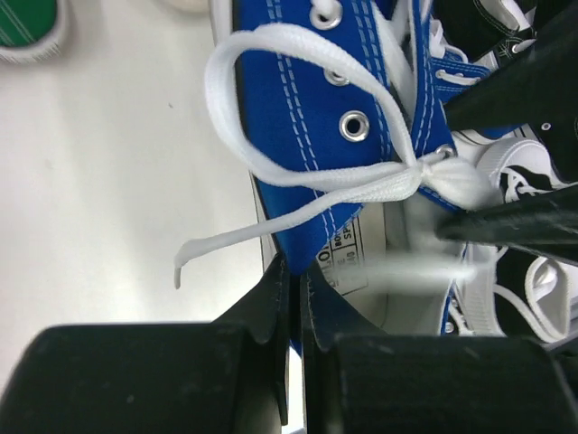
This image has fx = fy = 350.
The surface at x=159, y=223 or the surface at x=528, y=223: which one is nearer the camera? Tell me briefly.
the surface at x=528, y=223
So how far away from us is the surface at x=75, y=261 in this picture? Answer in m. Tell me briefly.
Around 0.282m.
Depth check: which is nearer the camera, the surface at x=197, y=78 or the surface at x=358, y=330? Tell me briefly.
The surface at x=358, y=330.
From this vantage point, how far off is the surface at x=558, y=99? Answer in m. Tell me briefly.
Somewhere near 0.138m.
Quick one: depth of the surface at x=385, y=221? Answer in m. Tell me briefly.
Close to 0.150m.
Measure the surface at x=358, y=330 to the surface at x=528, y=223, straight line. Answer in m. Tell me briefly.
Looks like 0.107m.
